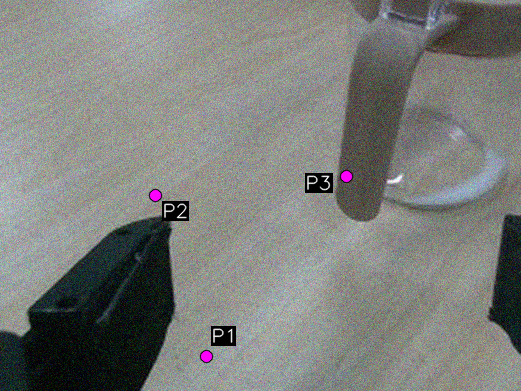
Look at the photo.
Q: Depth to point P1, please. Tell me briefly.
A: Seen from the camera, point P1 lies at a depth of 15.8 cm.
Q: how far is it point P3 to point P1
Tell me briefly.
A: The estimated distance from point P1 to point P3 is 7.9 cm.
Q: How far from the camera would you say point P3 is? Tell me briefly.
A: Point P3 is at a depth of 15.4 cm.
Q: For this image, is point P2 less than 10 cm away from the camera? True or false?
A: false
